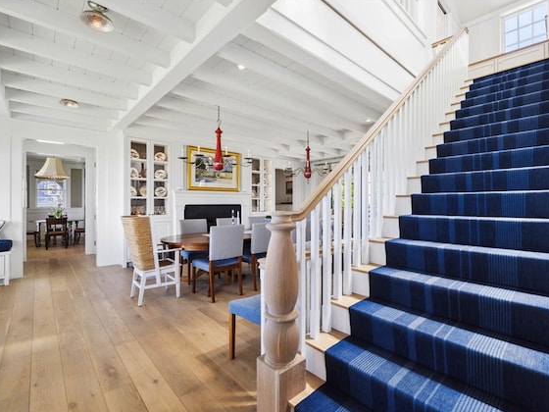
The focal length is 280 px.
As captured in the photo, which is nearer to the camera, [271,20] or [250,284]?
[271,20]

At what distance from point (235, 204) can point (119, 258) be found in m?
2.64

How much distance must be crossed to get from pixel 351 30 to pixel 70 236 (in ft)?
28.9

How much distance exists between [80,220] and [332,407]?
31.5ft

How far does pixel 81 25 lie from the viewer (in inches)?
93.2

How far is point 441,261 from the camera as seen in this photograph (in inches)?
63.8

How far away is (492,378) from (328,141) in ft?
19.6

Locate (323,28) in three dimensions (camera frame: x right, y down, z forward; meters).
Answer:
(0.48, -1.73, 2.74)

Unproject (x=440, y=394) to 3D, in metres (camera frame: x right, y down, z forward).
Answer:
(0.67, 0.76, 1.11)

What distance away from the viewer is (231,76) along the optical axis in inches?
133

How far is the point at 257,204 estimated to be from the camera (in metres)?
7.65

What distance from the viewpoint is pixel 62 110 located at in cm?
446

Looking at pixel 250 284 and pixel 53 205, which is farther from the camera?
pixel 53 205

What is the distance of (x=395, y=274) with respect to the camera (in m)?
1.68

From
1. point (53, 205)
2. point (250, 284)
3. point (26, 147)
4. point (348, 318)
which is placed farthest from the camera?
point (53, 205)

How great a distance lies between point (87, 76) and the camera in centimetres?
332

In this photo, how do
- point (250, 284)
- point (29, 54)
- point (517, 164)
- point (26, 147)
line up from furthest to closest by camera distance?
point (26, 147) → point (250, 284) → point (29, 54) → point (517, 164)

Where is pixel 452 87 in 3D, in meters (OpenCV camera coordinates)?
(2.20, -1.46, 3.39)

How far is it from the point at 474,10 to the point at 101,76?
753 cm

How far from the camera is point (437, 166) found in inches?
93.0

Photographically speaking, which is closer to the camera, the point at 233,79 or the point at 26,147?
the point at 233,79

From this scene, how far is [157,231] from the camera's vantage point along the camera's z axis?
224 inches

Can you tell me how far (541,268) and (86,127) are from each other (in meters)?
6.22
